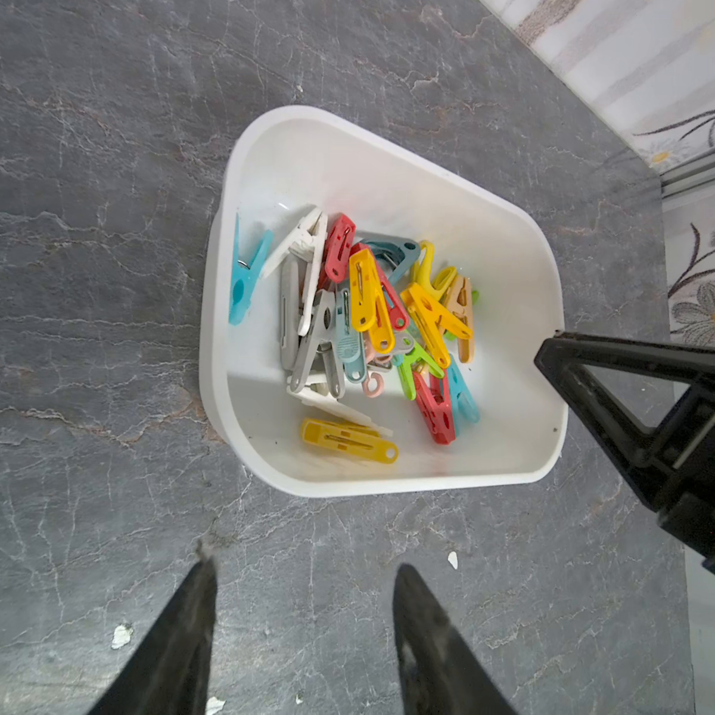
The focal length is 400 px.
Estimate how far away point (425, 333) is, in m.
0.259
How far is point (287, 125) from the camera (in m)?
0.178
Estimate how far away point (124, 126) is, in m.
0.203
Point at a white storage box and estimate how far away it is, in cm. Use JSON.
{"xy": [305, 159], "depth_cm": 20.9}
